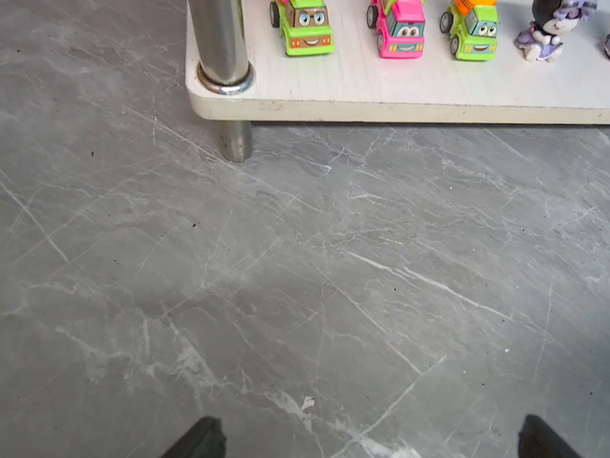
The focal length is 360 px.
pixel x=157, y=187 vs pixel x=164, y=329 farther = pixel x=157, y=187
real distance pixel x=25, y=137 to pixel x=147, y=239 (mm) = 103
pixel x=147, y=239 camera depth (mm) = 242
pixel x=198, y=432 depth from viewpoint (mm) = 88
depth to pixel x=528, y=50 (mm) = 247
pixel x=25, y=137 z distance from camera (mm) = 267
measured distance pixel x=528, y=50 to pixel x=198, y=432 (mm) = 304
